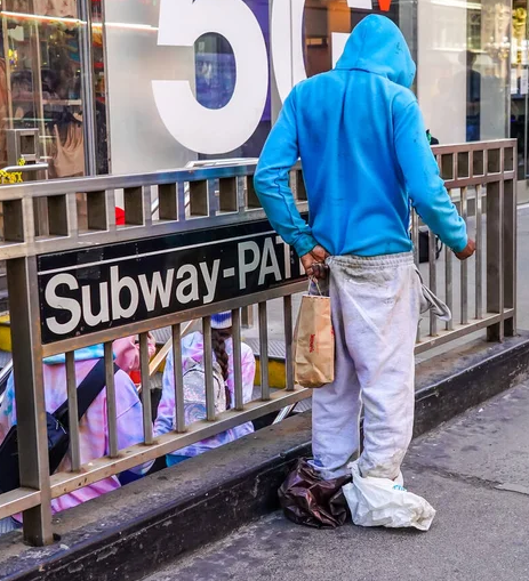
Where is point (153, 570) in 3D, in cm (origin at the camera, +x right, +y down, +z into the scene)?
(-35, 89, 319)

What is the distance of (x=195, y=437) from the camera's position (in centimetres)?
351

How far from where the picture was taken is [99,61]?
7.19 m

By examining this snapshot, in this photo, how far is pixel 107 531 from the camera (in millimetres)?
3025

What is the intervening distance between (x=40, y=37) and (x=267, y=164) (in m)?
4.12

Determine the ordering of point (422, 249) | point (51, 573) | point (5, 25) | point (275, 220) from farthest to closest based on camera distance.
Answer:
point (422, 249)
point (5, 25)
point (275, 220)
point (51, 573)

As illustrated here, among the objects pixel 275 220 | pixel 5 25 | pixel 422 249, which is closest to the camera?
pixel 275 220

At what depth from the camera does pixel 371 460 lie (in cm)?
351

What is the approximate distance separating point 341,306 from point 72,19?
14.4 feet

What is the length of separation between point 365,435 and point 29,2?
4701 mm

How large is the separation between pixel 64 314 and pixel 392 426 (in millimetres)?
1237

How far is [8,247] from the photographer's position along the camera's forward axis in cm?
277

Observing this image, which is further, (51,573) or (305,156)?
(305,156)

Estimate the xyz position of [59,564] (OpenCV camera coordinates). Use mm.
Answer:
(-583, 781, 2867)

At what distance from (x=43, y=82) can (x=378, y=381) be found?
4.47 meters

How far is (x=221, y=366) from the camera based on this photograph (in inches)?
163

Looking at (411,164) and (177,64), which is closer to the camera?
(411,164)

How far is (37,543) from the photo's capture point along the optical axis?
2.95 m

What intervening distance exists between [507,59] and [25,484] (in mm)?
10863

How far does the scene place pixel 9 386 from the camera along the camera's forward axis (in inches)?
156

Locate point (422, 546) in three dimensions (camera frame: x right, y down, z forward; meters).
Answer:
(0.54, 0.87, 3.40)

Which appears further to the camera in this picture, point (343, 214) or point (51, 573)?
point (343, 214)

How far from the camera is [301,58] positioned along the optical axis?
8895 mm
